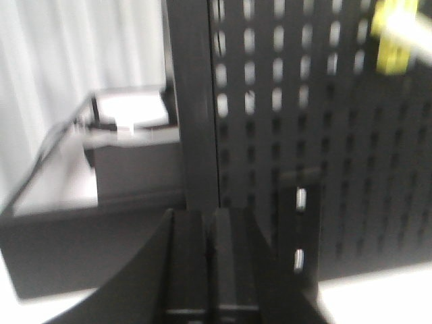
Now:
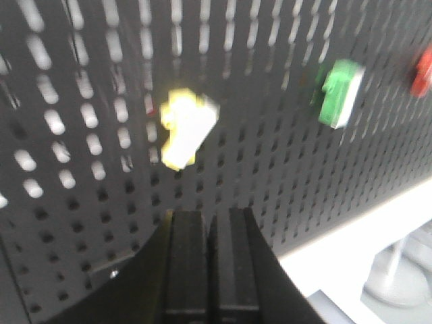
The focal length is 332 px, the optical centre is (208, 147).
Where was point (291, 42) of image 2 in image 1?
out of view
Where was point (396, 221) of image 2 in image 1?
out of view
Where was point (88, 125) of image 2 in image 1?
[304, 17]
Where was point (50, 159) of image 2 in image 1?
[266, 48]
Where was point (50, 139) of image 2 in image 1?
[271, 26]
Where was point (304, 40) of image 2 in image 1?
out of view
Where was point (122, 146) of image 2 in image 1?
[331, 46]
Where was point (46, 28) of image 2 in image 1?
out of view
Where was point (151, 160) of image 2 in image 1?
[355, 70]
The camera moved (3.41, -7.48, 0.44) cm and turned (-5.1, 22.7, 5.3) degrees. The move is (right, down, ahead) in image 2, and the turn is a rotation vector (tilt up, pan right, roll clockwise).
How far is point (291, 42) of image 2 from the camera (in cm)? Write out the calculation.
In image 1: out of view, so can't triangulate
Depth by eye ≈ 21.5 cm
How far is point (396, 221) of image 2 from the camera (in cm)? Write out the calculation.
In image 1: out of view, so can't triangulate
Depth by eye ≈ 39.8 cm
